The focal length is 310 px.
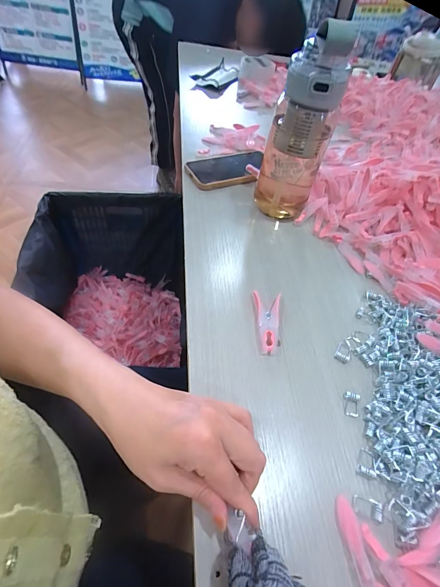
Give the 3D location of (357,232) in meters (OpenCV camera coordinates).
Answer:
(0.197, -0.087, 0.451)

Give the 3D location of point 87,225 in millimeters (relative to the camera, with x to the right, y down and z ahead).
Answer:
(-472, -242, 1113)

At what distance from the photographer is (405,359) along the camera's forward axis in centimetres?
33.2

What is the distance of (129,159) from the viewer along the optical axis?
1805mm

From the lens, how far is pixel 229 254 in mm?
417

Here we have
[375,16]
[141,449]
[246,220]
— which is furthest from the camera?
[375,16]

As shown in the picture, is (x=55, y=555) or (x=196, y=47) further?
(x=196, y=47)

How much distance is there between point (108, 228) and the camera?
1.135 m

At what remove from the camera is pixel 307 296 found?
15.45 inches

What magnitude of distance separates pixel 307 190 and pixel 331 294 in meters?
0.169

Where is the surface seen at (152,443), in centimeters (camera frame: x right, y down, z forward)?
(-4.7, 10.5, 21.9)

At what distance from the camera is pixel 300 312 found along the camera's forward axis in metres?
0.375

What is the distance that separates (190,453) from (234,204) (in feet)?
1.247

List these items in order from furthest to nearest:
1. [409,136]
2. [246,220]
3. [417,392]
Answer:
[409,136]
[246,220]
[417,392]

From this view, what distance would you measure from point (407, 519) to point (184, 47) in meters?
1.280

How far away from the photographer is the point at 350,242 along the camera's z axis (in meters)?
0.451

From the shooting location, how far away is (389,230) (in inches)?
17.99

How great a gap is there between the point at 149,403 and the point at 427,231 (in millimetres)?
432

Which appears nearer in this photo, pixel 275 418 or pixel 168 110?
pixel 275 418

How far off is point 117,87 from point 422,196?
2.617 m

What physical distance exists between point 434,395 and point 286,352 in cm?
14.5

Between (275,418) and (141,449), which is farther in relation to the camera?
(275,418)

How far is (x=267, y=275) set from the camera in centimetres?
39.9
